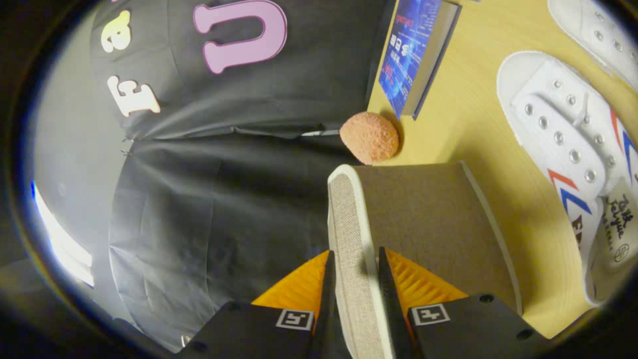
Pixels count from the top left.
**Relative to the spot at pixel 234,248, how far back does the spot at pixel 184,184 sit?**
by 12.1 centimetres

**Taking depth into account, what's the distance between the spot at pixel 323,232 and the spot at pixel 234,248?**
Around 32.6 centimetres.

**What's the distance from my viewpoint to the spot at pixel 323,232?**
It's 70.8 centimetres away.

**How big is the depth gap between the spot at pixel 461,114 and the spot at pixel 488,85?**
6.5 centimetres, approximately.

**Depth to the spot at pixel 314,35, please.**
About 54.1 centimetres.

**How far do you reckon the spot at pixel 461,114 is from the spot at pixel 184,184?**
They're about 98.9 centimetres apart.

